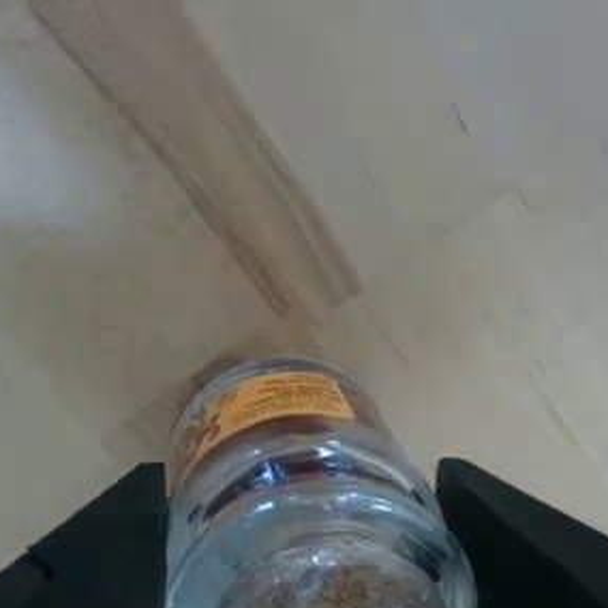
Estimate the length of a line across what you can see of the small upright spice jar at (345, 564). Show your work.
Real size ≈ 3.8 cm
Edge pixels: (168, 564), (469, 564)
Size in pixels = 469 - 168 = 301 px
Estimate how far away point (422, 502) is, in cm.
9.1
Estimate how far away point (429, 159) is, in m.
0.12
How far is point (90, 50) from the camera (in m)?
0.11
